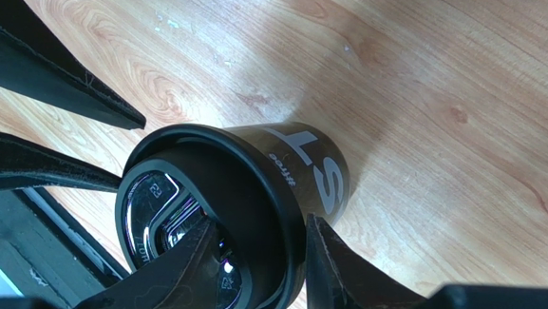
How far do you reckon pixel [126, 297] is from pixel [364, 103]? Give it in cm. 17.0 cm or so.
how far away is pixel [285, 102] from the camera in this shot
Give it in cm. I'd estimate 23.9 cm.
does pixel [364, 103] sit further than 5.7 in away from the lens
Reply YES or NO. YES
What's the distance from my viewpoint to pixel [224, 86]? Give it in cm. It's 25.6 cm away.
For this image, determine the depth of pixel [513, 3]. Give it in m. Approximately 0.177 m.
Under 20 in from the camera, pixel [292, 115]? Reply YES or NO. YES
